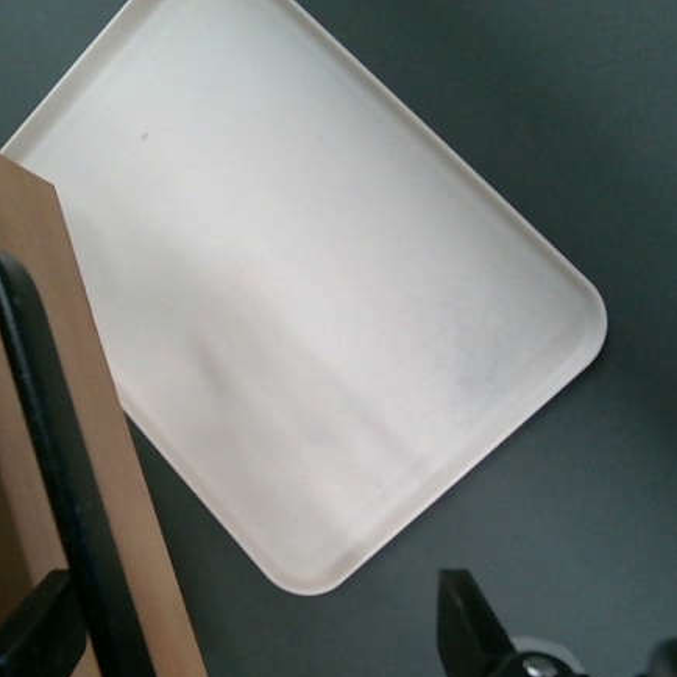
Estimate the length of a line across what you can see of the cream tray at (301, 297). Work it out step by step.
Real size ≈ 38.8 cm
Edges: (90, 47), (466, 472)
Apparent size = √((466 - 90)² + (472 - 47)²) = 567 px
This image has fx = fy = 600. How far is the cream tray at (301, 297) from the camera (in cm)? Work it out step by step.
Depth = focal length × real size / apparent size = 600 × 38.8 / 567 = 41.1 cm
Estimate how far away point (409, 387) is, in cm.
38.4
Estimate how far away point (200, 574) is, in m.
0.42
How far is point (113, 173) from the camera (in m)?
0.42
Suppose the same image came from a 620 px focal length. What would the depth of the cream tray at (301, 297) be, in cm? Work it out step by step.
Depth = focal length × real size / apparent size = 620 × 38.8 / 567 = 42.4 cm
